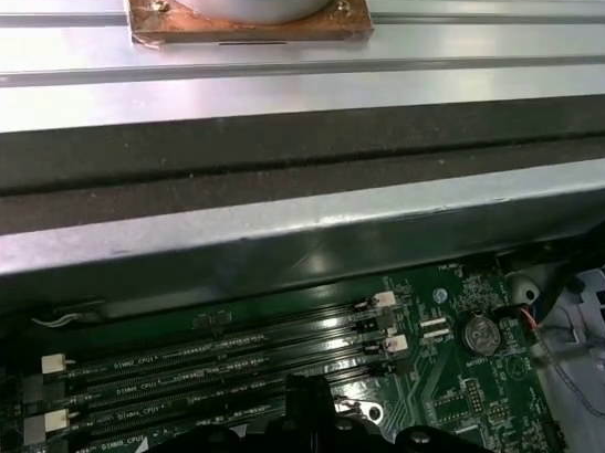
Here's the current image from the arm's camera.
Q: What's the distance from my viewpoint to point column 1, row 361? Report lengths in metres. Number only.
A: 0.172
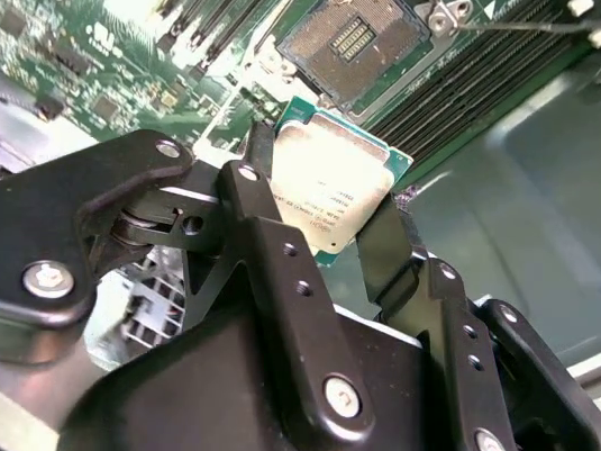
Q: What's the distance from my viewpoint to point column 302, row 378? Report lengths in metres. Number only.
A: 0.062
